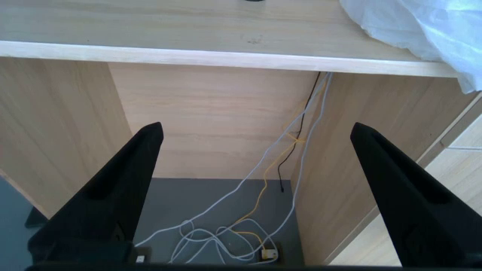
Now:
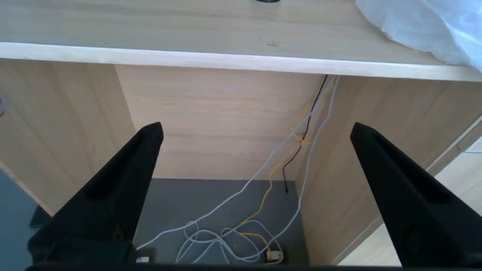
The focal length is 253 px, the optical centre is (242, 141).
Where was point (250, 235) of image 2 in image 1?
[245, 234]
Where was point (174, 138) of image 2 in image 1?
[171, 137]
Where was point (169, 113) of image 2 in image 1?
[165, 112]
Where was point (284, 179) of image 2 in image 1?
[279, 178]
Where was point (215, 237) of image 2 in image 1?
[210, 236]
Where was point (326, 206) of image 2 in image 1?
[319, 204]
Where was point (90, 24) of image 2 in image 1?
[74, 22]
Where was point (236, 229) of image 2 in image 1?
[231, 228]
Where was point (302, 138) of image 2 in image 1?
[296, 137]
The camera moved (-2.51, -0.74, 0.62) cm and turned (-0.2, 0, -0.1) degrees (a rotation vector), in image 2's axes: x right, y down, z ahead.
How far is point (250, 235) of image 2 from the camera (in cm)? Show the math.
Same point in image 1: (245, 234)
Lens distortion: small
Corrected for the turn = (245, 234) rotated by (0.2, 0, 0.1) degrees = (245, 233)
Disparity in x = 245 - 250 = -5 px, too small to triangulate
Depth ≈ 118.8 cm
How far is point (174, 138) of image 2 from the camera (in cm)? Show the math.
Same point in image 1: (171, 137)
Lens distortion: small
Corrected for the turn = (171, 137) rotated by (0.2, 0, 0.1) degrees = (171, 136)
Disparity in x = 171 - 174 = -3 px, too small to triangulate
Depth ≈ 113.3 cm
